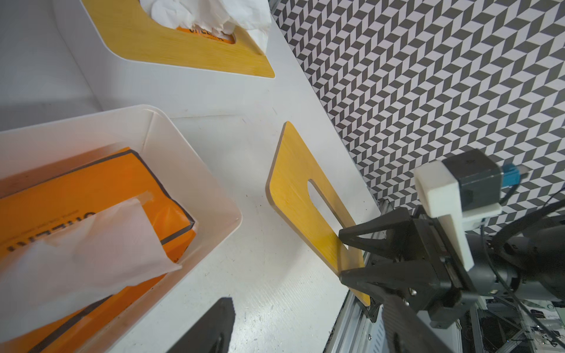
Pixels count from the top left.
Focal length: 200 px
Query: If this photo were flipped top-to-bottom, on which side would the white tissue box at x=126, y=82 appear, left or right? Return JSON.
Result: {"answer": "left"}
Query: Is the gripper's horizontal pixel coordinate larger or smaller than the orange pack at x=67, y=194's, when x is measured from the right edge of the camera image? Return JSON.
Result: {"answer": "smaller"}
